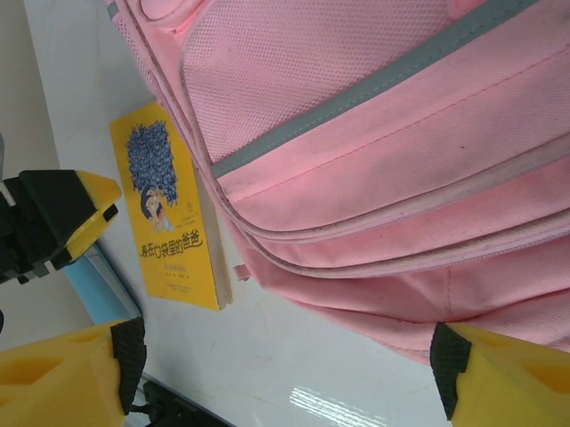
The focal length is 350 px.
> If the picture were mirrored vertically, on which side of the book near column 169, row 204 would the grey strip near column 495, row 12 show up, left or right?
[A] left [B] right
[B]
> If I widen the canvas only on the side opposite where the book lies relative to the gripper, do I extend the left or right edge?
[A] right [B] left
[A]
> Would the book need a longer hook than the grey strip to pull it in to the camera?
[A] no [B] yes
[B]
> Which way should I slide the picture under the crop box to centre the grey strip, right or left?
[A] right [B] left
[B]
